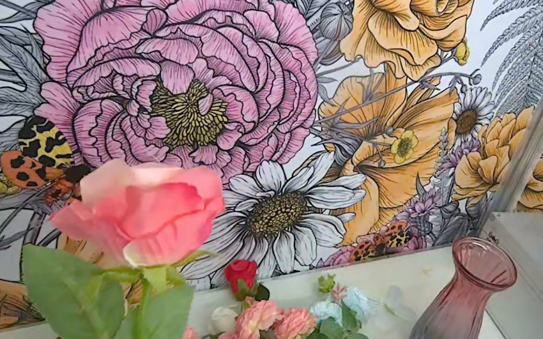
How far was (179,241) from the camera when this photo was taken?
0.24m

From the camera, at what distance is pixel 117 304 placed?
0.838 ft

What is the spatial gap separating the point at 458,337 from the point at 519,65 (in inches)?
19.57

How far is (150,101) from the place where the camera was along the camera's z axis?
0.58 meters

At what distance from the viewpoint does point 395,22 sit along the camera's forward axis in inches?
24.64

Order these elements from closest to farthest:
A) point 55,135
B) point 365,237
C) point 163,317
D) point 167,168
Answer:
point 167,168 → point 163,317 → point 55,135 → point 365,237

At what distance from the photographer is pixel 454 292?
23.37 inches

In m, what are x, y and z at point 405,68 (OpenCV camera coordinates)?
(0.221, -0.156, 0.674)

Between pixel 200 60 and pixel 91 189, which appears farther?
pixel 200 60

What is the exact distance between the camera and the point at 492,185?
0.92 m

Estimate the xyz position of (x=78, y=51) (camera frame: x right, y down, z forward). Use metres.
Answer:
(-0.199, -0.120, 0.531)

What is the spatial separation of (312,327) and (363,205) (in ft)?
0.83

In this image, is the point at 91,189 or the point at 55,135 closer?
the point at 91,189

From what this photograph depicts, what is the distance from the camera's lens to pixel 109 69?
550mm

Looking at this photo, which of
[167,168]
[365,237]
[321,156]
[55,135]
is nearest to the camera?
[167,168]

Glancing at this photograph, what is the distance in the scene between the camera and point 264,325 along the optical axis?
1.988ft

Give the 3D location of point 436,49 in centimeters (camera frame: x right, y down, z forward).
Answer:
(27.4, -18.8, 67.3)

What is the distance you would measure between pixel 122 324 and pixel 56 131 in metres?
0.37

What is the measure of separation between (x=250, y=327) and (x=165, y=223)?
1.329ft

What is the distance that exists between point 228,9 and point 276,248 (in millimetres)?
401

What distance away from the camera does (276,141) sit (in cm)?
67.0

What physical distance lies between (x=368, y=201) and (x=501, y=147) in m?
0.34

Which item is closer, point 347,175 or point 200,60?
point 200,60
